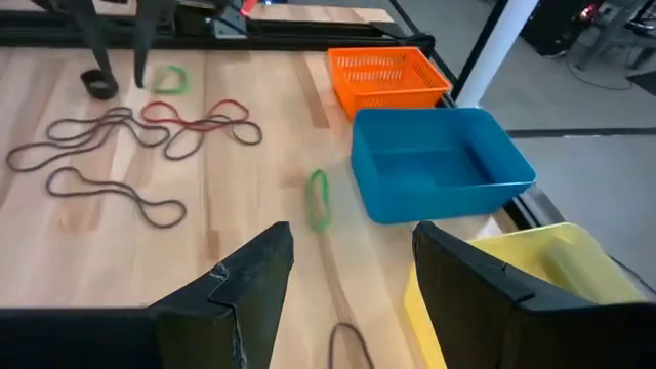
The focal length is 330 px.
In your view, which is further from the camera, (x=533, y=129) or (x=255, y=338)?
(x=533, y=129)

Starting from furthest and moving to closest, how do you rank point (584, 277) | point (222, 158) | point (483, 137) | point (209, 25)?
point (209, 25) > point (483, 137) > point (222, 158) > point (584, 277)

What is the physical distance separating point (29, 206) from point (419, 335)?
1.265 feet

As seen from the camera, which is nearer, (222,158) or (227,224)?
(227,224)

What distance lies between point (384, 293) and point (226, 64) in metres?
0.417

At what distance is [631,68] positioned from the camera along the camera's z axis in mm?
2814

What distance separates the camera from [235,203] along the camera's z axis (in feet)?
1.172

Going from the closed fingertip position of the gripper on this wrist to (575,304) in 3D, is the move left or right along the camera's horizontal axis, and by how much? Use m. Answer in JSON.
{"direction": "right", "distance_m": 0.033}

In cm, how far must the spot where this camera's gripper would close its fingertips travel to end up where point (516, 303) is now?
5.5

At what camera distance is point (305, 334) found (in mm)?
281

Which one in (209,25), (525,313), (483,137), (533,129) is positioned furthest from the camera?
(533,129)

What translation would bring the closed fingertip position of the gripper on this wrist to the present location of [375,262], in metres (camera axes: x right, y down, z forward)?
(0.039, 0.063, 0.226)

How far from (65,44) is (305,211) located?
1.478ft

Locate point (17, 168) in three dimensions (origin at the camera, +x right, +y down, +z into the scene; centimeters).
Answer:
(-32.3, -1.4, 34.5)

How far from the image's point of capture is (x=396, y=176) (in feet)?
1.368

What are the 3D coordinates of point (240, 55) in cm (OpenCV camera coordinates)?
(-14.1, -20.6, 54.5)

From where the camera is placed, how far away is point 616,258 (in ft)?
4.770

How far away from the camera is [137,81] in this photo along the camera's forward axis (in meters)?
0.294

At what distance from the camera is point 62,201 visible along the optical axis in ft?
1.077

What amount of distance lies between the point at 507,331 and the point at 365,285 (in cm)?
26.7

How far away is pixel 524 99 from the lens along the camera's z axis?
2222 mm

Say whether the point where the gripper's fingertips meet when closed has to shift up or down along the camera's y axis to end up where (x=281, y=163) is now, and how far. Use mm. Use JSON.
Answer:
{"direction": "up", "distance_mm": 41}

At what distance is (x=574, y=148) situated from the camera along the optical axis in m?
1.946

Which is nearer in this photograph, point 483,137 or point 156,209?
point 156,209

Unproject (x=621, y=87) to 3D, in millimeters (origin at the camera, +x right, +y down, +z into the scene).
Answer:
(2287, -730, 2556)

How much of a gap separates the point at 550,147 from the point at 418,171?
1914 millimetres

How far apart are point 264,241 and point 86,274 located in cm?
28.4
